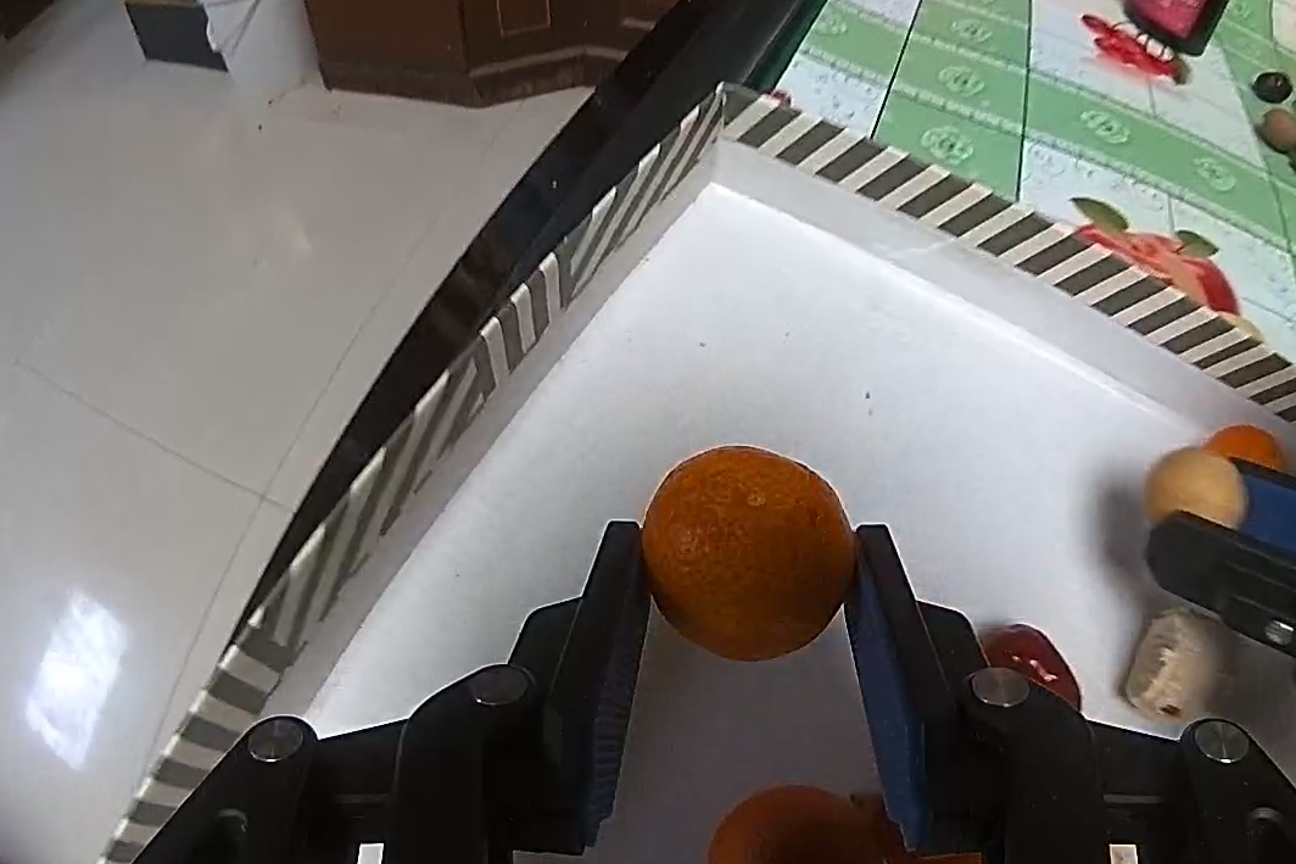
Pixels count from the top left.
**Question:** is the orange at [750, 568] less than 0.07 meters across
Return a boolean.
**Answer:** True

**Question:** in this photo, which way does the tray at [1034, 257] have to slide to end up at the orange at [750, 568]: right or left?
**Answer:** Left

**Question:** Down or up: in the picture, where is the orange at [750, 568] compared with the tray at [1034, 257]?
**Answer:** Down

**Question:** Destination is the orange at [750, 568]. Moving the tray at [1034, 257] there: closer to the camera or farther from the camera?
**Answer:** Closer

